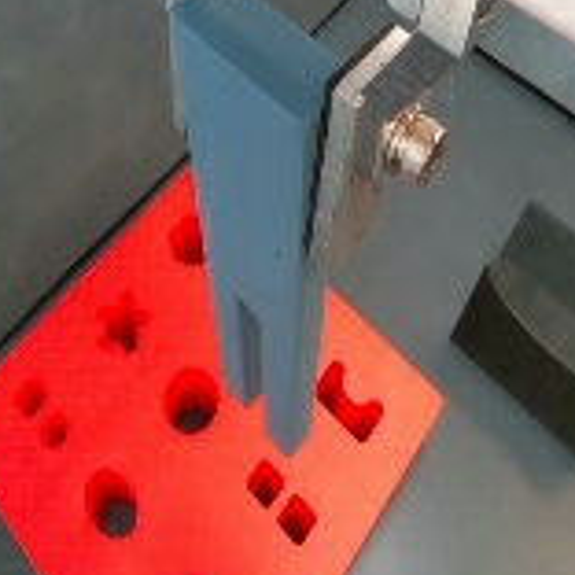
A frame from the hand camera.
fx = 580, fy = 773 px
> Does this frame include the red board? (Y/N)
Y.
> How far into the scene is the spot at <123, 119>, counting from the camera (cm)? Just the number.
46.5
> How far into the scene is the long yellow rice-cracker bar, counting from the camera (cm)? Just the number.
Not in the image.
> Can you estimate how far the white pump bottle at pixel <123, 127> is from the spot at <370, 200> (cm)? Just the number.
No white pump bottle in view.
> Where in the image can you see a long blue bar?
<252, 211>
